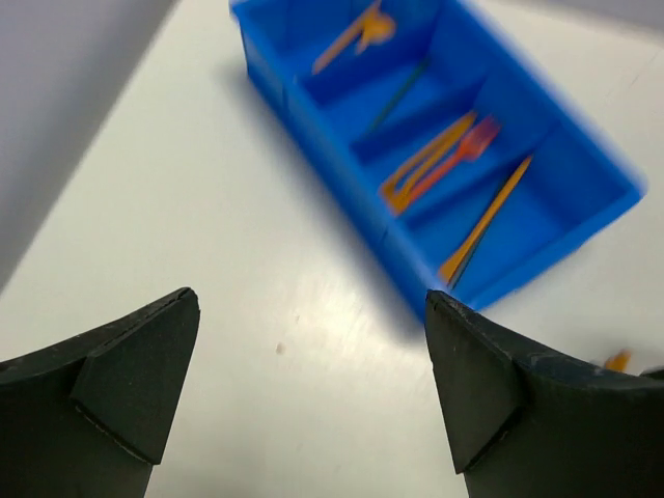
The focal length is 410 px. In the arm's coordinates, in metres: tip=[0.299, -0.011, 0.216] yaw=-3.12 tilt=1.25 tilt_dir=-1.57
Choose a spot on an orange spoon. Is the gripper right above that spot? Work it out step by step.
Orange spoon: at (478, 139)
Where the gripper would land: (301, 362)
Error right in the image ≈ 0.177 m
Error up in the image ≈ 0.223 m
Image right, in the arm's axes = (cos(yaw), sin(yaw)) = (cos(-3.12), sin(-3.12)) = (-1.000, -0.022)
Image up, in the arm's axes = (-sin(yaw), cos(yaw)) = (0.022, -1.000)
Move = error right × image right + error up × image up = 0.177 × (-1.000, -0.022) + 0.223 × (0.022, -1.000) = (-0.172, -0.227) m
Goal = tip + move = (0.299, -0.011) + (-0.172, -0.227) = (0.127, -0.238) m
Length of the move = √((-0.172)² + (-0.227)²) = 0.285 m
Lined up (within 0.02 m)? 0.285 ≥ 0.02, so no
